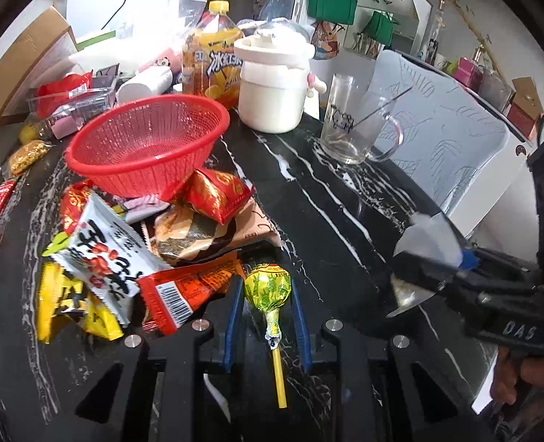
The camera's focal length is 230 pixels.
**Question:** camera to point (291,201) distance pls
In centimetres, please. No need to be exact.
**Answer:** 23 centimetres.

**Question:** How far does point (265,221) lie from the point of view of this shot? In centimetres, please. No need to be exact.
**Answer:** Looks like 17 centimetres.

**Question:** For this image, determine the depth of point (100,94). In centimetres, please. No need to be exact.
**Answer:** About 28 centimetres.

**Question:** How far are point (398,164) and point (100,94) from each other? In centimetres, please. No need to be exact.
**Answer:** 72 centimetres or so.

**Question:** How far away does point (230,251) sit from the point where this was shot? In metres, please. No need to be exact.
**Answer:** Somewhere near 0.16 metres.

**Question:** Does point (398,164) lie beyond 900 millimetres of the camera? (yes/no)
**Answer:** no

